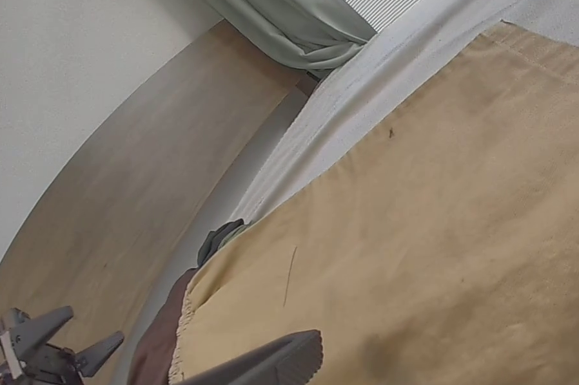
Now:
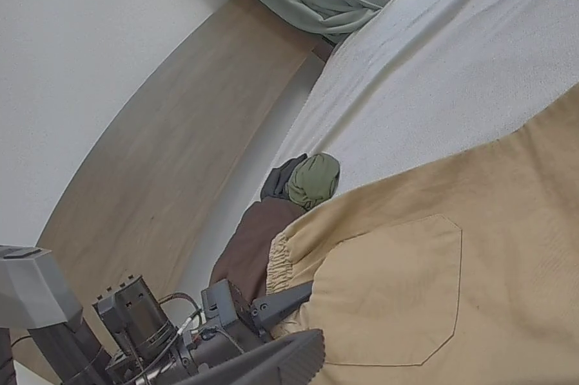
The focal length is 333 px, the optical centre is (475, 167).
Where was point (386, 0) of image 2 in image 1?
[372, 34]
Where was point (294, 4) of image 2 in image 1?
[275, 37]
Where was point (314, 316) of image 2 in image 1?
out of view
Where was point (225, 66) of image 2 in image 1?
[196, 102]
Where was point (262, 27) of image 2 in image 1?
[241, 60]
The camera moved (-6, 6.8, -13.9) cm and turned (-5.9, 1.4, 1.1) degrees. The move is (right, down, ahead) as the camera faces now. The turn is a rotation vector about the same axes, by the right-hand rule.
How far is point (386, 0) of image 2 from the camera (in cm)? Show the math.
Same point in image 1: (372, 34)
Lens distortion: too large to triangulate
Depth by eye ≈ 126.1 cm
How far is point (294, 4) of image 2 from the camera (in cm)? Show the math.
Same point in image 1: (275, 37)
Lens distortion: too large to triangulate
Depth by eye ≈ 110.6 cm
